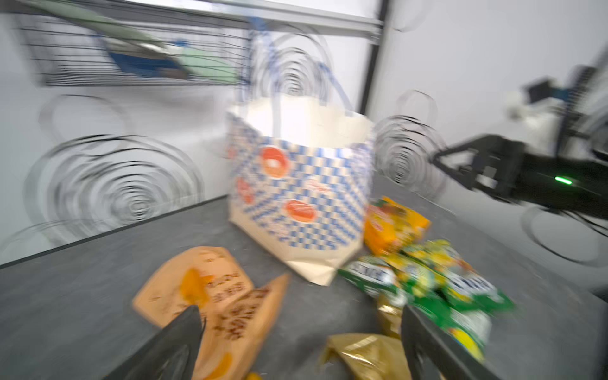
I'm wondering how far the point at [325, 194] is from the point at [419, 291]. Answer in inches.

About 9.3 in apart.

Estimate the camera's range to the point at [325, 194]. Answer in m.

It's roughly 0.297 m from the lens.

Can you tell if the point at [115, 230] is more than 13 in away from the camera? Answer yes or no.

yes

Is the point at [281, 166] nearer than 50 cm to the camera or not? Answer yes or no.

yes

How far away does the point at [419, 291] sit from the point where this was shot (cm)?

About 36.1 cm from the camera.

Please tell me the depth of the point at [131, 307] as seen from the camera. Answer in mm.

Maybe 356 mm.

